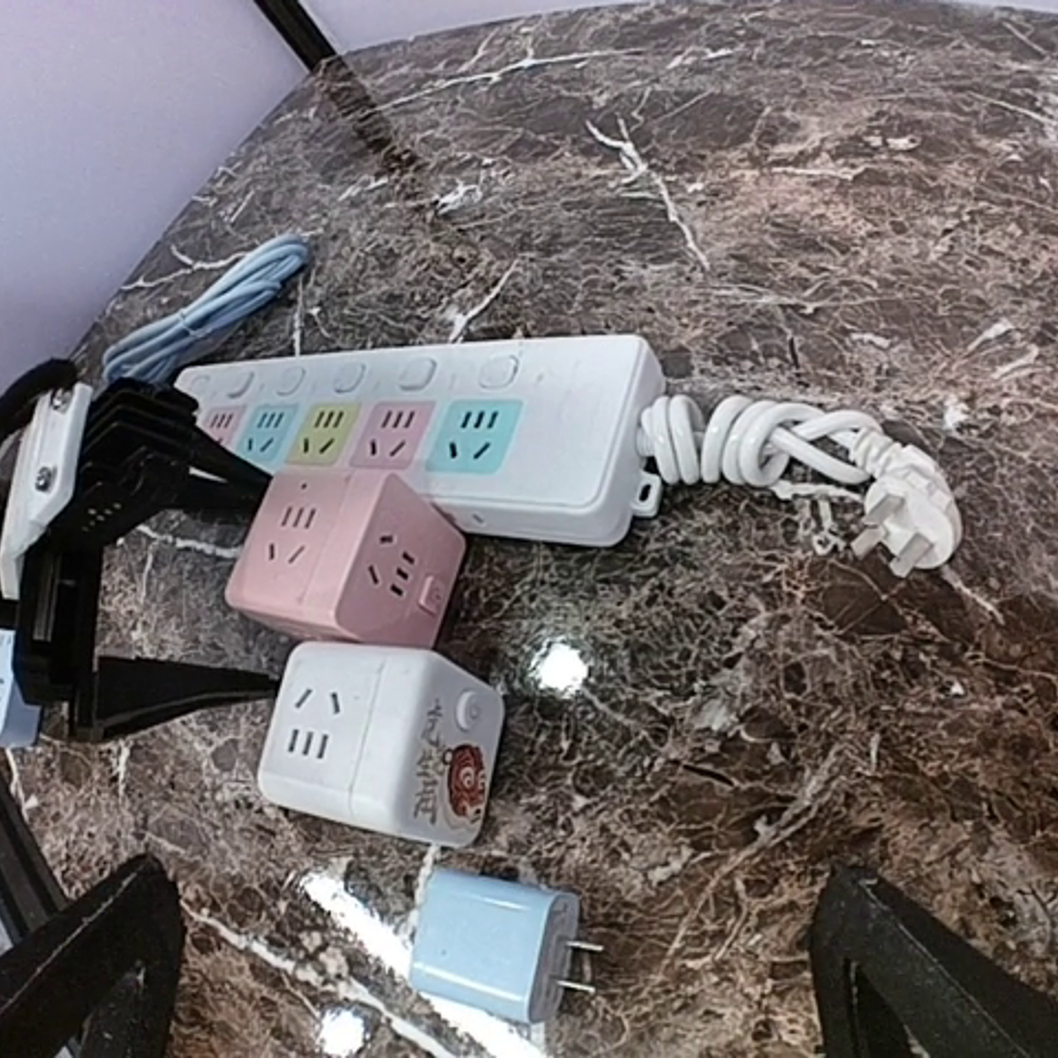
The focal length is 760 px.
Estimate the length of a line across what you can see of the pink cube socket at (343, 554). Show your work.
Real size ~ 8.0 cm
Edge pixels: (251, 523), (450, 590)
Apparent size = sqrt((450 - 251)**2 + (590 - 523)**2) = 210 px
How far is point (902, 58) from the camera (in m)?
0.327
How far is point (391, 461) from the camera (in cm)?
30.4
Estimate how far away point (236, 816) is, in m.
0.295
